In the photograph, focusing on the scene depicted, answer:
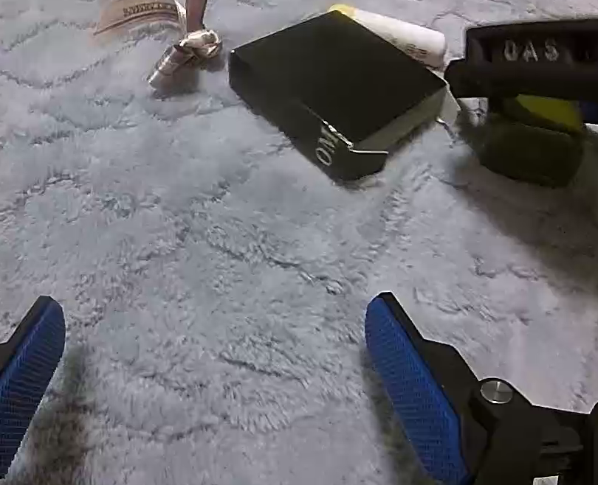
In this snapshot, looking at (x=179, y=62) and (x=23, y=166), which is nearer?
(x=23, y=166)

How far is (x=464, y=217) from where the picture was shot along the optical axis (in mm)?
172

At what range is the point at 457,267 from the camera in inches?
6.26

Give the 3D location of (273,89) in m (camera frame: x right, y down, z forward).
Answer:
(-0.009, -0.061, 0.175)

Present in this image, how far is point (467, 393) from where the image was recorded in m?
0.085

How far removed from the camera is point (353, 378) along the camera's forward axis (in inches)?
5.23

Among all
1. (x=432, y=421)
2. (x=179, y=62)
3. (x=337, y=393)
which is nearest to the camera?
(x=432, y=421)

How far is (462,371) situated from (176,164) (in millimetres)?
127

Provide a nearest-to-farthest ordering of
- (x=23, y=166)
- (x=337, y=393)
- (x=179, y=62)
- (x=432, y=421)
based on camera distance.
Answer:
(x=432, y=421) < (x=337, y=393) < (x=23, y=166) < (x=179, y=62)

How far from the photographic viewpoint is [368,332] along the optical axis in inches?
5.03

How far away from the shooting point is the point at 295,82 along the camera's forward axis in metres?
0.174

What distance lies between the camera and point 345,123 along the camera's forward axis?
0.166 meters

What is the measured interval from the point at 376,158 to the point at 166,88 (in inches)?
3.90

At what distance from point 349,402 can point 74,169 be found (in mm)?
130

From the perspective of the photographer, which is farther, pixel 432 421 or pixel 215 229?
pixel 215 229

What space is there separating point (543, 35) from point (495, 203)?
0.075 metres

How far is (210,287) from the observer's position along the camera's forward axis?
0.469 ft

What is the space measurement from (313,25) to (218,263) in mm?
126

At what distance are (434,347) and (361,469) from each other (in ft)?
0.150

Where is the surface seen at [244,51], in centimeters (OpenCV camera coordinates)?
(-2.2, -8.1, 18.1)

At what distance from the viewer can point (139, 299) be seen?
5.36 inches

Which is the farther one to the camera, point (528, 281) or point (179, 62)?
point (179, 62)

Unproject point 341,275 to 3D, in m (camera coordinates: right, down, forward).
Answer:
(0.014, 0.011, 0.152)
